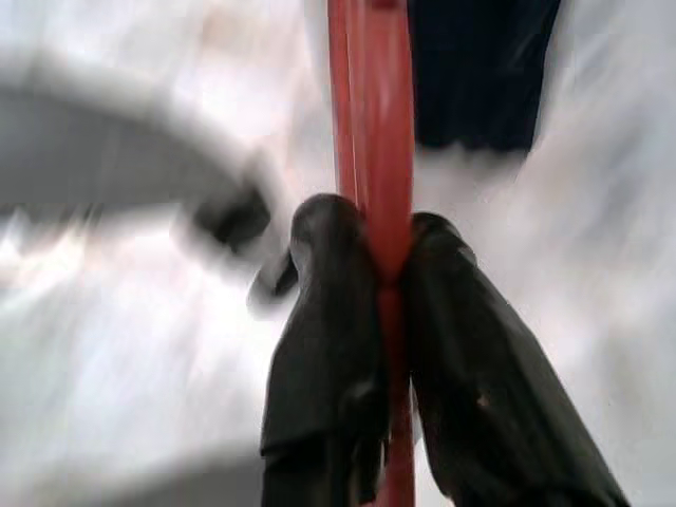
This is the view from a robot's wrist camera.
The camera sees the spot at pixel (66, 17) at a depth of 101.8 centimetres.
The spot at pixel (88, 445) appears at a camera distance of 79.9 centimetres.
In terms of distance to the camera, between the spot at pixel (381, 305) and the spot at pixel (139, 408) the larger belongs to the spot at pixel (139, 408).
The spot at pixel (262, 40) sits 87.1 centimetres from the camera.
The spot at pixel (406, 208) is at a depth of 7.3 centimetres.
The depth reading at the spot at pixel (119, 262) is 84.4 centimetres.
